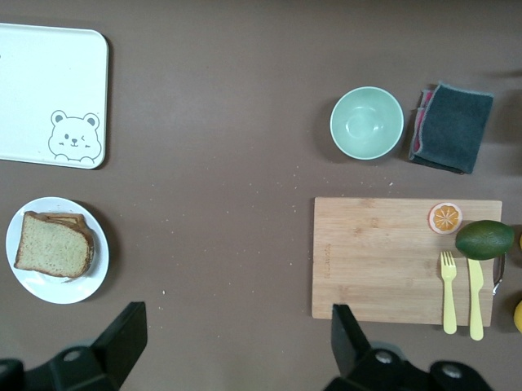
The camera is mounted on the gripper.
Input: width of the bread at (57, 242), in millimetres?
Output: 141 millimetres
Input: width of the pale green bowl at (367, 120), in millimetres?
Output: 118 millimetres
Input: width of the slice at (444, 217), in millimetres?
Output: 58 millimetres
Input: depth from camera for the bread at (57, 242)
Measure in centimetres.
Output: 60.7 centimetres
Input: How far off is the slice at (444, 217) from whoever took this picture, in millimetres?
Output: 563 millimetres
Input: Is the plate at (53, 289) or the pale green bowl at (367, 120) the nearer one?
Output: The pale green bowl
